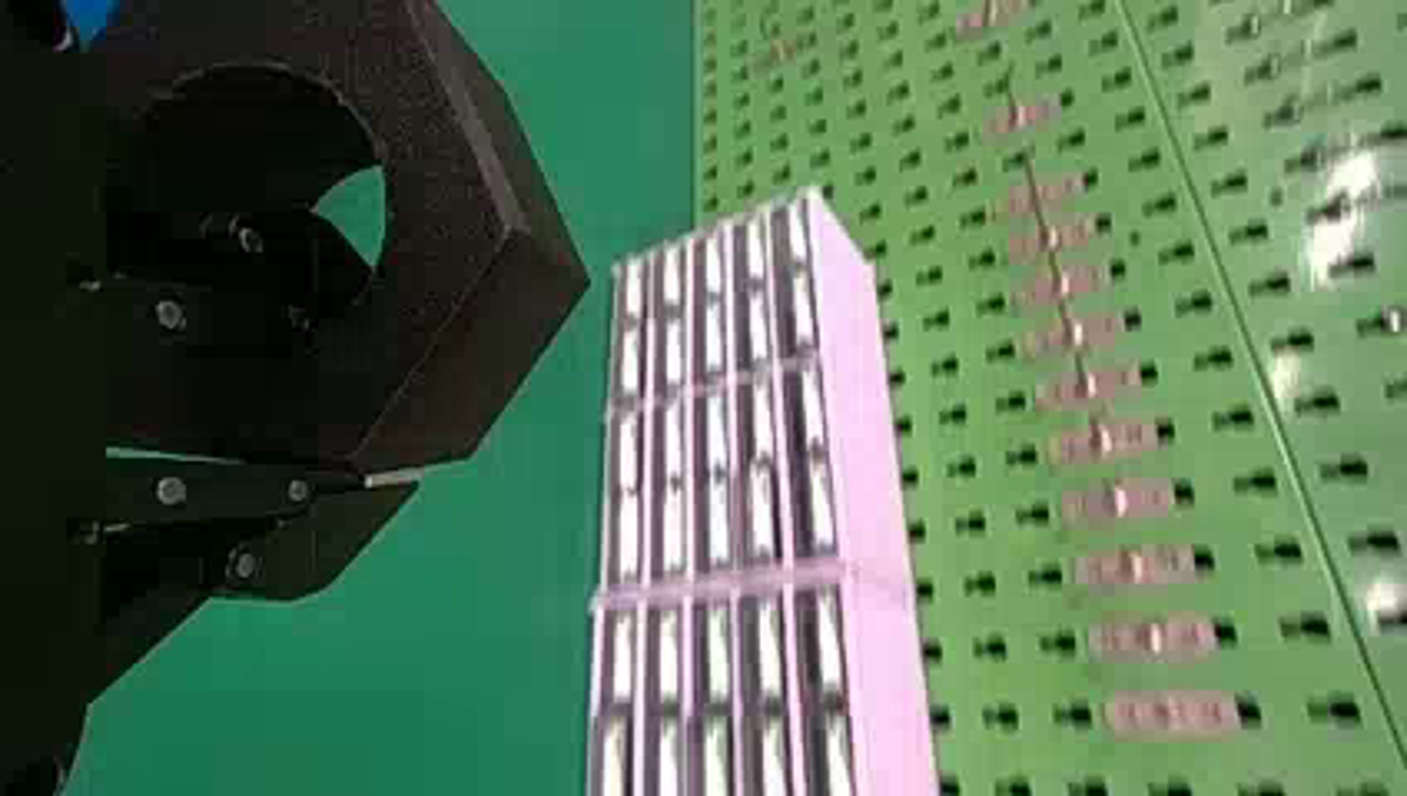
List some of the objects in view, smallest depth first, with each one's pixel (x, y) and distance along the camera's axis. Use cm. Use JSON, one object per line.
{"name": "pink drawer organizer", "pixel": [754, 605], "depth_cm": 50.3}
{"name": "green metal pegboard", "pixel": [1146, 429], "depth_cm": 55.0}

